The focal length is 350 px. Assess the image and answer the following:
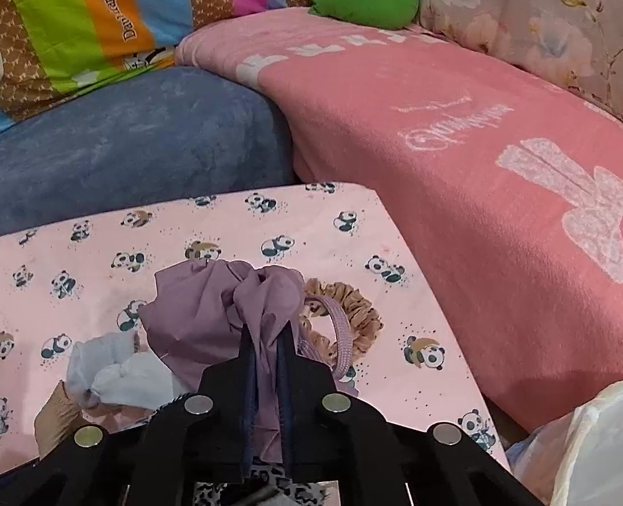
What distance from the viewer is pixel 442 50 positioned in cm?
73.8

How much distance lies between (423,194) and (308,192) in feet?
0.441

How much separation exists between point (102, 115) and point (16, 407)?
23.45 inches

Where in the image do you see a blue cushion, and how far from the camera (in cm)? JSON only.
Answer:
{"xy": [106, 158], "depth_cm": 47.4}

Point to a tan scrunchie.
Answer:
(357, 318)

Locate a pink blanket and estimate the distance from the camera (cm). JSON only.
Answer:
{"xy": [494, 164], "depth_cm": 37.2}

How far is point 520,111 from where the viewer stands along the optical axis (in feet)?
1.667

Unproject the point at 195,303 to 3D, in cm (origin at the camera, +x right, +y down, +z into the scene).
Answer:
(-4.5, 2.0, 13.1)

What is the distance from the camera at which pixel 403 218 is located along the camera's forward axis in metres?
0.442

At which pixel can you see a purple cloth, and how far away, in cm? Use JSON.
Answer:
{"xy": [208, 313], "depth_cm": 12.6}

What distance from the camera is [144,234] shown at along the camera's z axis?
13.25 inches

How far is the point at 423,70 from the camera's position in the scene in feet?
1.974

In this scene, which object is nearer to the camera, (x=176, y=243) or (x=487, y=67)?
(x=176, y=243)

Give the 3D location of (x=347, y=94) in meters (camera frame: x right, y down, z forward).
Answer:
(0.057, -0.232, 0.486)

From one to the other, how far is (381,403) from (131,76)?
890 mm

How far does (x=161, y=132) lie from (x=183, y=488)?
583mm

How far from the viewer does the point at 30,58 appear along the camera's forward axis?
49.6cm

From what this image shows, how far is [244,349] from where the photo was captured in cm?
10.3

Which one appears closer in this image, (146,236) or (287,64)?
(146,236)

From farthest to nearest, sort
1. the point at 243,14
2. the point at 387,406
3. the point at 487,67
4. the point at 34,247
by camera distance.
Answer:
the point at 243,14, the point at 487,67, the point at 34,247, the point at 387,406

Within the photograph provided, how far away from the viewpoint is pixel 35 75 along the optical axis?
52.8cm
